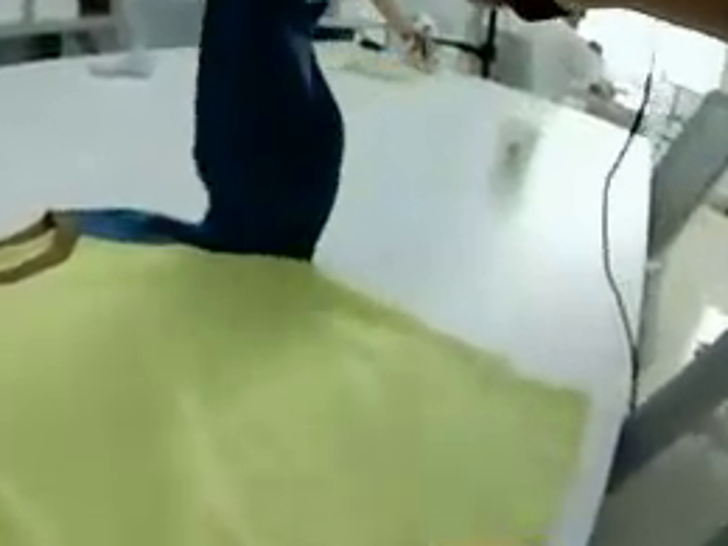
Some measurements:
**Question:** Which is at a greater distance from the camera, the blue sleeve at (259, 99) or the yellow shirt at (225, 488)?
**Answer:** the blue sleeve

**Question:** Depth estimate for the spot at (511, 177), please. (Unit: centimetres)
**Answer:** 88.5 centimetres

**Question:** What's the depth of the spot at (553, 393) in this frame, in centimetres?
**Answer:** 40.7 centimetres

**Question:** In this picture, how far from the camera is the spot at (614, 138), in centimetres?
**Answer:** 158.5 centimetres

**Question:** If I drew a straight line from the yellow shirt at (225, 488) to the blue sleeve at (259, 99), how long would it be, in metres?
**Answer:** 0.241 metres

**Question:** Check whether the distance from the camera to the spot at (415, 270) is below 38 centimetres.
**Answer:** no

